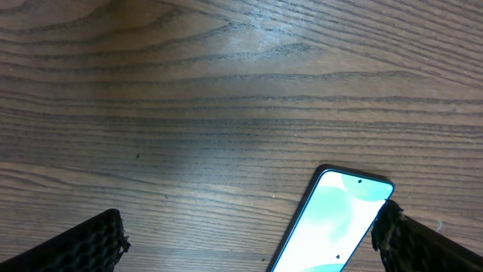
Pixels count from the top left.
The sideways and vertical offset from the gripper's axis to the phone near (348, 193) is 92 mm right and 64 mm down.
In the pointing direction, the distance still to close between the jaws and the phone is 97 mm.
